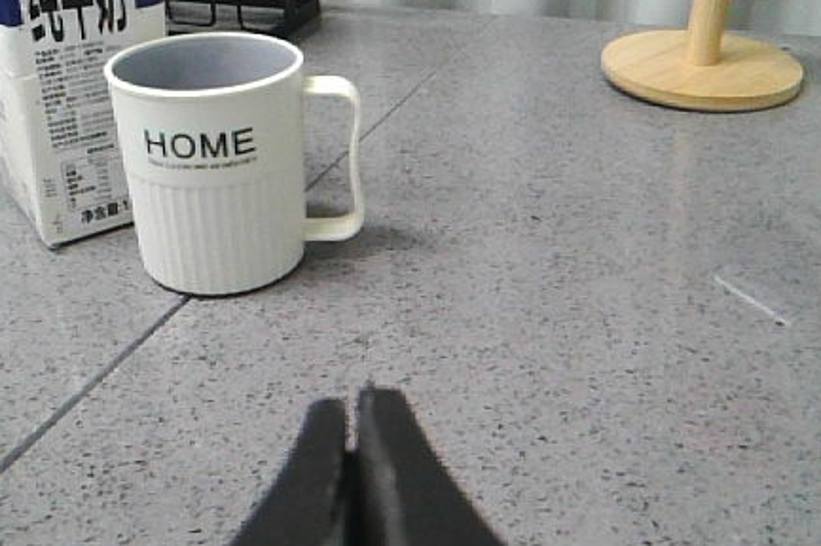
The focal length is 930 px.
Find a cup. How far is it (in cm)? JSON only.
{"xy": [211, 105], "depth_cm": 36.1}
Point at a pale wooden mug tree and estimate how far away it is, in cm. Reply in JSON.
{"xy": [694, 67], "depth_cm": 61.5}
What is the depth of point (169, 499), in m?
0.303
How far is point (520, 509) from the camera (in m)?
0.295
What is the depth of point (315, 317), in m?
0.392
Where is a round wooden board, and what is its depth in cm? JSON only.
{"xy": [753, 76], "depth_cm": 59.7}
